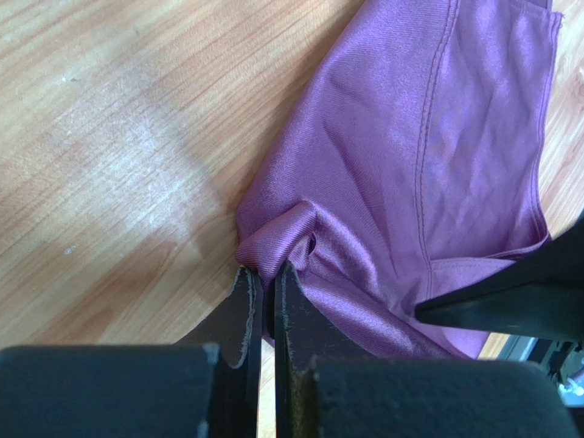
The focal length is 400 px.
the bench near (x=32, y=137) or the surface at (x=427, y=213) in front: The bench near (x=32, y=137)
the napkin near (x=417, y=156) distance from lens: 0.209 m
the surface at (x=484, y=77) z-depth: 0.238 m
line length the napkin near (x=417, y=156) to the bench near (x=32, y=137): 0.172 m
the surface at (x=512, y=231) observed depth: 0.288 m
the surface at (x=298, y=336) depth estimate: 0.080 m
